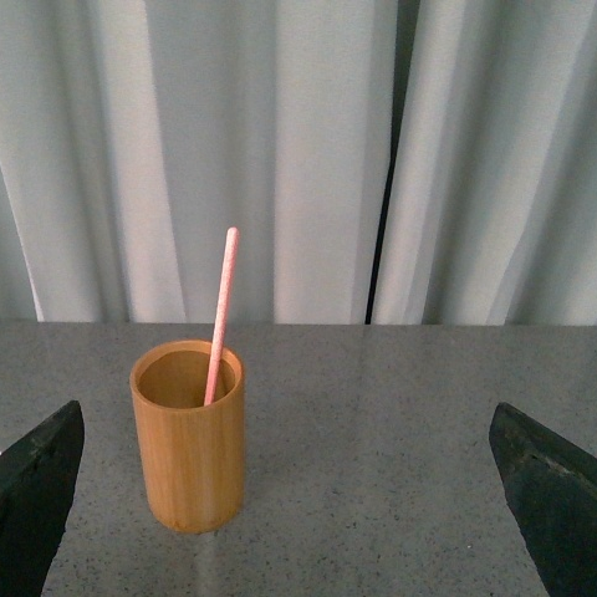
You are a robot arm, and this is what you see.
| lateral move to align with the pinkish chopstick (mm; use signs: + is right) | -19 |
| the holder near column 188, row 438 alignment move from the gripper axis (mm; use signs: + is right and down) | (-41, +172) |
